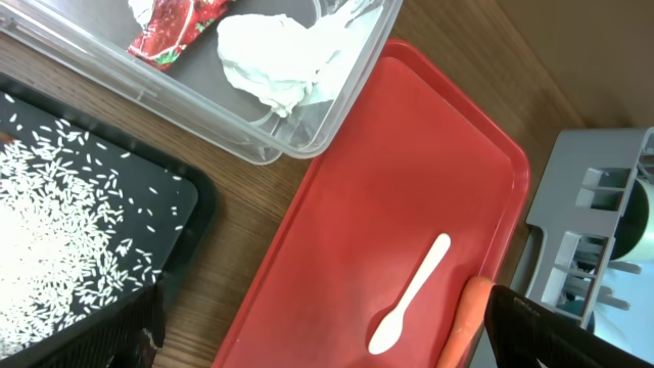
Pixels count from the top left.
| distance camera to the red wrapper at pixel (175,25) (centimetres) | 24.2 |
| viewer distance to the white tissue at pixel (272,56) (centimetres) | 24.5 |
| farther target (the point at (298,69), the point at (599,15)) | point at (599,15) |
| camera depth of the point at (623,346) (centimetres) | 36.6 |
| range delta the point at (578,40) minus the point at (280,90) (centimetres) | 16.2 |
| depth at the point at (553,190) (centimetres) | 46.3 |
